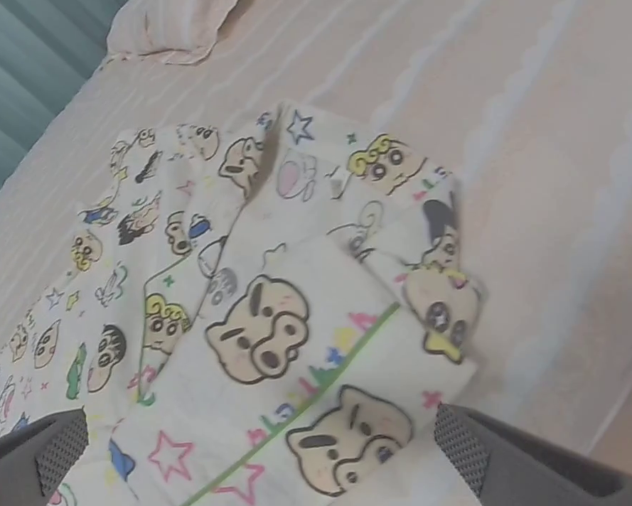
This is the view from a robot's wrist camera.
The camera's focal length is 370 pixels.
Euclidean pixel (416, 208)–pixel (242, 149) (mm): 146
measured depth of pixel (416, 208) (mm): 172
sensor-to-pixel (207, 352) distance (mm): 162
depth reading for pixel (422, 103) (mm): 236
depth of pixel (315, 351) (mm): 148
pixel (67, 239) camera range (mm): 406
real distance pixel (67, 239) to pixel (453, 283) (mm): 456
